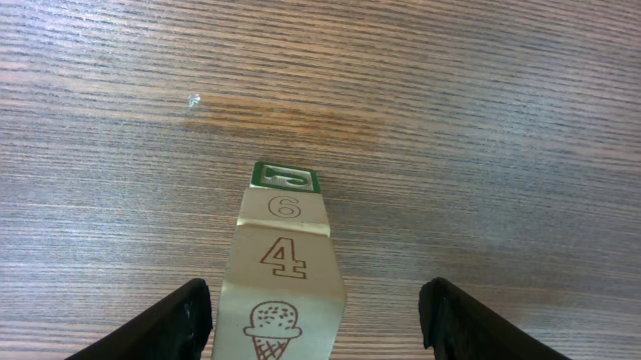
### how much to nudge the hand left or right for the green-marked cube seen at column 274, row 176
Left: 0.8 inches

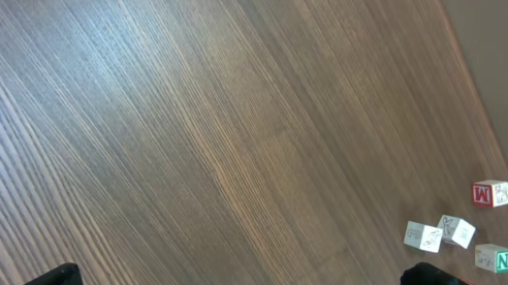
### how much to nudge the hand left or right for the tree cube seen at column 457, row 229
Right: 10.5 inches

